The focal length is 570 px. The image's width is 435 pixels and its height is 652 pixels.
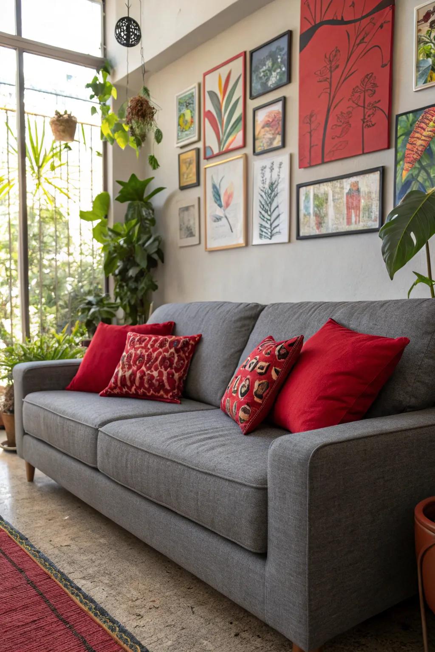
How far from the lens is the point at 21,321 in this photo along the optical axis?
421cm

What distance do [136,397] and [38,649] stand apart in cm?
130

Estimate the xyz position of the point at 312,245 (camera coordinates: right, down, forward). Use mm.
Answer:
(482, -413, 2898)

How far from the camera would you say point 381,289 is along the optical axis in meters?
2.55

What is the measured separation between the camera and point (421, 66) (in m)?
2.31

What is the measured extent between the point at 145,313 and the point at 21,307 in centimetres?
93

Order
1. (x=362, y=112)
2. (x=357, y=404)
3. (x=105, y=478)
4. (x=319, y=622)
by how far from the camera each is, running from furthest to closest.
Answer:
(x=362, y=112)
(x=105, y=478)
(x=357, y=404)
(x=319, y=622)

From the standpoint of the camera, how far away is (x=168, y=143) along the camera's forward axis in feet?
13.3

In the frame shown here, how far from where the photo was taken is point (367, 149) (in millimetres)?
2555

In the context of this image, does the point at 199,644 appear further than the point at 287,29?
No

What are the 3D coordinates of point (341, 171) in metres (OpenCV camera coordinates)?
(0.59, -0.74, 2.72)

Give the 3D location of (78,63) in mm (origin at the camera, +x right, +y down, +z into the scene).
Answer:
(-1066, -2014, 4352)

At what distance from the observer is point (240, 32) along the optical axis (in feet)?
10.9

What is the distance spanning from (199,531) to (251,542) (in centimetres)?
26

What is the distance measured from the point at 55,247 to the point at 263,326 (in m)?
2.38

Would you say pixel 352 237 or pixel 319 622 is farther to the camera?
pixel 352 237

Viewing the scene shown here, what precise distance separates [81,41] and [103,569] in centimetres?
392

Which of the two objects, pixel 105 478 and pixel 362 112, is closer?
pixel 105 478

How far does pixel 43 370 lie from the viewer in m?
2.97

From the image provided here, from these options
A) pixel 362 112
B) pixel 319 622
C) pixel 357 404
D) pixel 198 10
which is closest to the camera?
pixel 319 622

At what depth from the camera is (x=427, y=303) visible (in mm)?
1841

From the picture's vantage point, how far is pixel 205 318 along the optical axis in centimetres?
286

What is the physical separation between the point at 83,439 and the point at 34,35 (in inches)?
129
